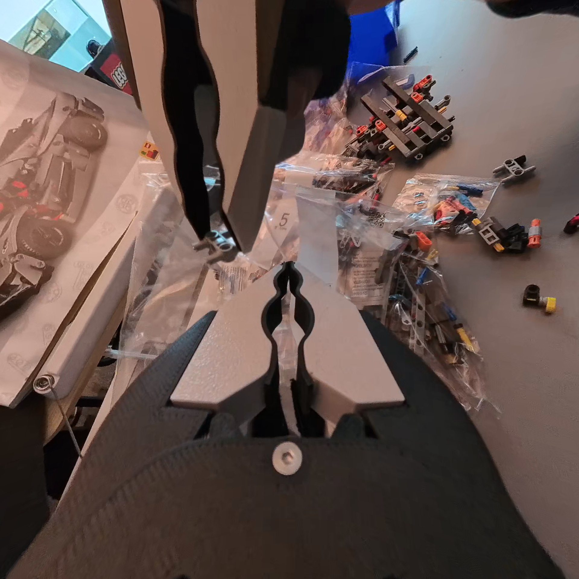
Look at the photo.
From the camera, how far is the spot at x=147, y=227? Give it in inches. About 8.6 inches
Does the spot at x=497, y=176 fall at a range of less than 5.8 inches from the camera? No
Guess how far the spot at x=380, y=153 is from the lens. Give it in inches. About 12.8 inches
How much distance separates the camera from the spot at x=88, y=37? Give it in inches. About 158.7 inches
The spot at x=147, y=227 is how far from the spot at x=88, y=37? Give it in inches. About 254.8 inches
